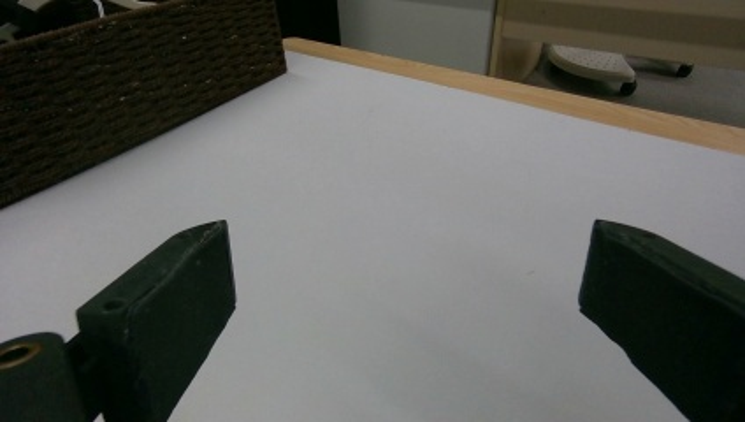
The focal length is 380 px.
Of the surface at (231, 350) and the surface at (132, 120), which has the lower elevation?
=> the surface at (231, 350)
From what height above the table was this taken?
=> 8.1 inches
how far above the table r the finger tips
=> 5.0 inches
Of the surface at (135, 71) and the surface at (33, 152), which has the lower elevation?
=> the surface at (33, 152)
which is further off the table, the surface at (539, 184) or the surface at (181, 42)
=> the surface at (181, 42)
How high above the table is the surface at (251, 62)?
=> 1.4 inches
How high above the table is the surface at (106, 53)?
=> 3.8 inches
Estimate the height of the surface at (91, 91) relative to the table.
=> 2.7 inches
